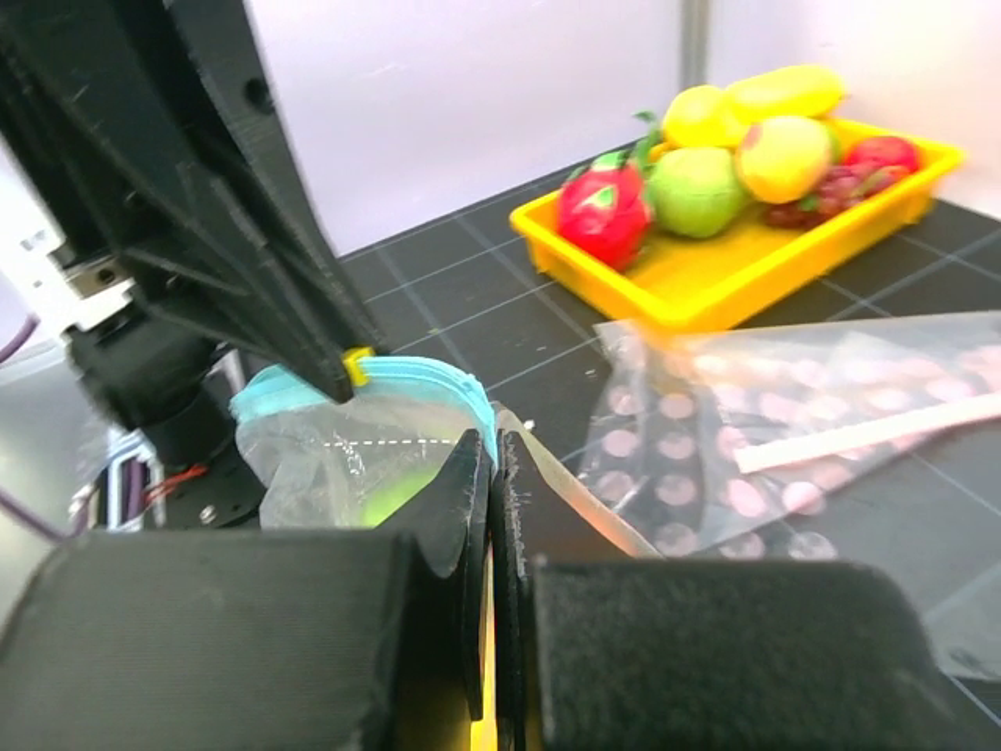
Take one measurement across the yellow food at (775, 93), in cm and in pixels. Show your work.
Actual span: about 12.0 cm
Edge pixels: (728, 98), (843, 87)
Span in pixels = sqrt((843 - 728)^2 + (98 - 87)^2) = 116 px
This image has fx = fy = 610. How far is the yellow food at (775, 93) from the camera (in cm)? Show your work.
Distance from the camera = focal length * actual span / span in pixels = 610 * 12.0 / 116 = 63.1 cm
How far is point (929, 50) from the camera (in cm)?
59.8
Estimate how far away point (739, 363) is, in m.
0.455
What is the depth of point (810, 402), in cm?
43.6
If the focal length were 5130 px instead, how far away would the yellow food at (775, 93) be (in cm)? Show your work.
Distance from the camera = focal length * actual span / span in pixels = 5130 * 12.0 / 116 = 530.7 cm
